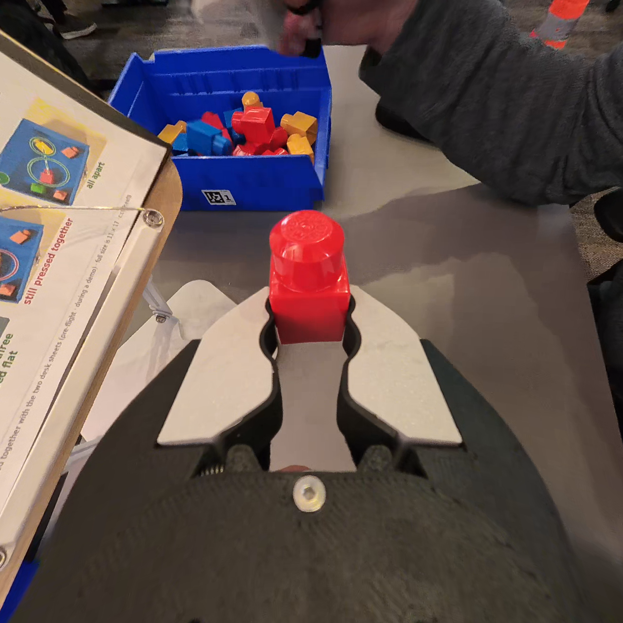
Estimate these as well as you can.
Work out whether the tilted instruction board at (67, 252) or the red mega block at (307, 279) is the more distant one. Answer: tilted instruction board
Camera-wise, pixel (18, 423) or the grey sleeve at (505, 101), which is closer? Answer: pixel (18, 423)
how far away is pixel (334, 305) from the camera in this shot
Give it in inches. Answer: 4.1
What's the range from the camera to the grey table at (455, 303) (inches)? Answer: 12.7
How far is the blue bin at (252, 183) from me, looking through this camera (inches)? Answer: 13.3
